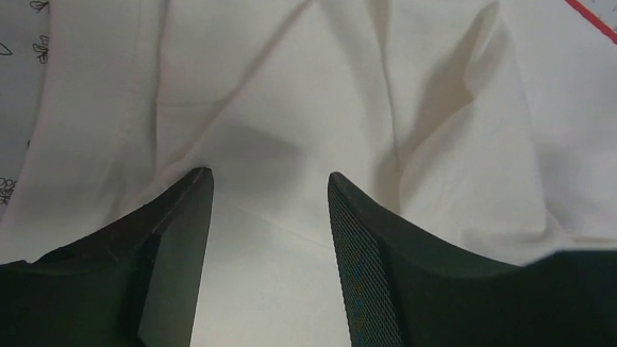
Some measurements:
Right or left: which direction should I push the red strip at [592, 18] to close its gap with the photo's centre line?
left
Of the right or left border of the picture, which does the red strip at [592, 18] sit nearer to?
right
